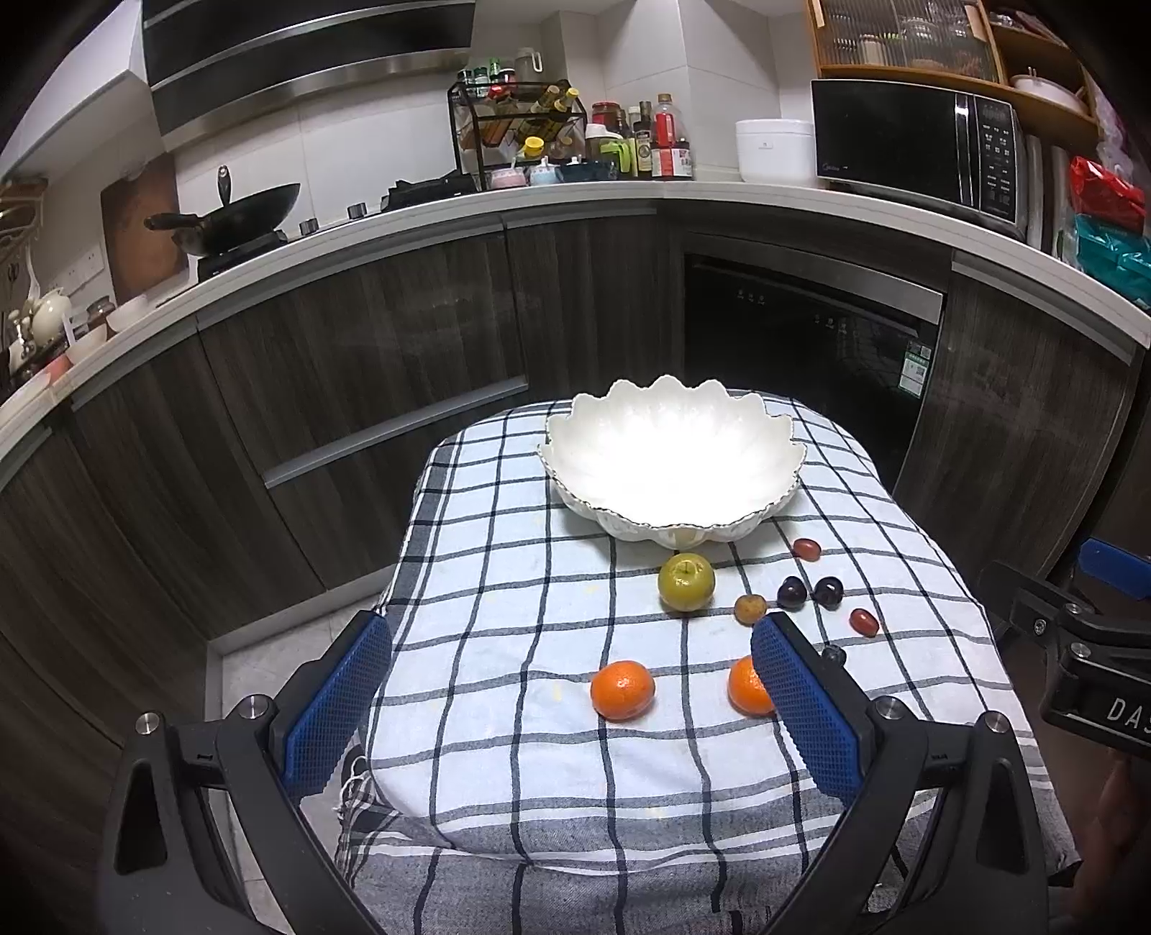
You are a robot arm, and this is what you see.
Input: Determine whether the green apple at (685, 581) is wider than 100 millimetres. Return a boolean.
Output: False
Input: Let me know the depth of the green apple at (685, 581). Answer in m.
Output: About 0.34 metres.
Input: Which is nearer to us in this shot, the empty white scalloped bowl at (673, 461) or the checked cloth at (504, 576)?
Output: The closer one is the checked cloth.
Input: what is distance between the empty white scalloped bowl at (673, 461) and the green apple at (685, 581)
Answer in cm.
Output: It's about 22 centimetres.
